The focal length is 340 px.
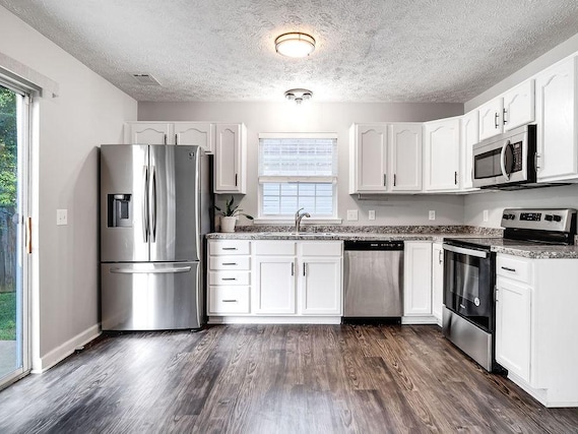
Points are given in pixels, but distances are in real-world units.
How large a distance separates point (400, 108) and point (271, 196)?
1879 millimetres

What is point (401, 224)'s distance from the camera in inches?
160

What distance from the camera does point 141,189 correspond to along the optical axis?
129 inches

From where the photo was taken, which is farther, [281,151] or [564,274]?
[281,151]

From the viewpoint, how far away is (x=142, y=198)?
3.27m

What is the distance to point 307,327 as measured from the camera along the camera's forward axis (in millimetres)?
3433

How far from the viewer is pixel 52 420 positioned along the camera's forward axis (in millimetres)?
1912

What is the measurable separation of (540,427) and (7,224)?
11.4 feet

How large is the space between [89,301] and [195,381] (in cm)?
151

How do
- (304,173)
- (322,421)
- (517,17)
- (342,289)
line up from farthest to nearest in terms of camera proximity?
(304,173) > (342,289) > (517,17) > (322,421)

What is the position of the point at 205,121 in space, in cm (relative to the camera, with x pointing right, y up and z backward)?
(-96, 111, -398)

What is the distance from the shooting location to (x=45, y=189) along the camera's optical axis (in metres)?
2.60

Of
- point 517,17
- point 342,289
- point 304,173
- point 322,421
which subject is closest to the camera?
point 322,421

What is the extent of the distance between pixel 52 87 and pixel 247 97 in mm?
1883

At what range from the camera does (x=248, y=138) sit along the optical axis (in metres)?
4.09

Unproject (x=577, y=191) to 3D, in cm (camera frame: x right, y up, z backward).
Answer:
(208, 18, -239)

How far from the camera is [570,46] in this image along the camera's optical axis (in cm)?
247

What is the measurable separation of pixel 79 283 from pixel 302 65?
274 cm

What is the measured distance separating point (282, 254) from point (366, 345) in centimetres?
117

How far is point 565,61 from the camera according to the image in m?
2.06

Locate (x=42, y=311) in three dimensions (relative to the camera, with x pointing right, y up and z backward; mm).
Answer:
(-1808, -693, -2560)

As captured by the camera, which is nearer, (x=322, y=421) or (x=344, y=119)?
(x=322, y=421)
